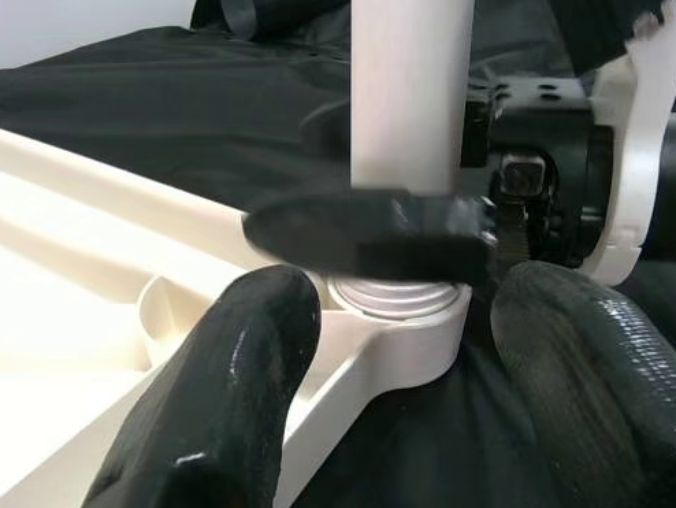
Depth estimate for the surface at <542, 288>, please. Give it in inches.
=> Its depth is about 3.2 inches.
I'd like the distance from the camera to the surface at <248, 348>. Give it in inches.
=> 2.7 inches, roughly.
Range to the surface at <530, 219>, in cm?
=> Roughly 16.0 centimetres.
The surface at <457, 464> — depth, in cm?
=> I'd say 20.0 centimetres.
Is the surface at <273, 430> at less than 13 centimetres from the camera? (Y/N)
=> Y
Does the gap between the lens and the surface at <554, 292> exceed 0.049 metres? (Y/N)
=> Y
